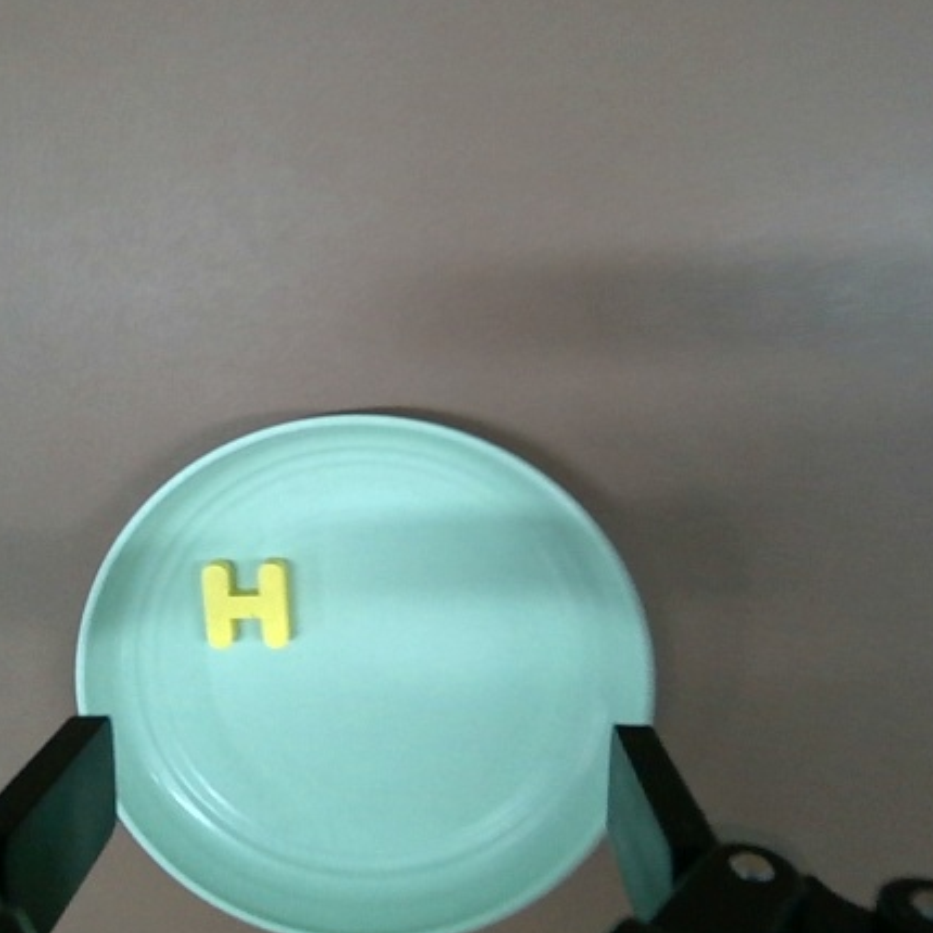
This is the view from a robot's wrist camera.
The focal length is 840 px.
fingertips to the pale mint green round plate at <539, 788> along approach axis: 14.2 cm
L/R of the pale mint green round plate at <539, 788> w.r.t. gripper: Right
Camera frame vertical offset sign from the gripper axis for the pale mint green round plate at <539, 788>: Down
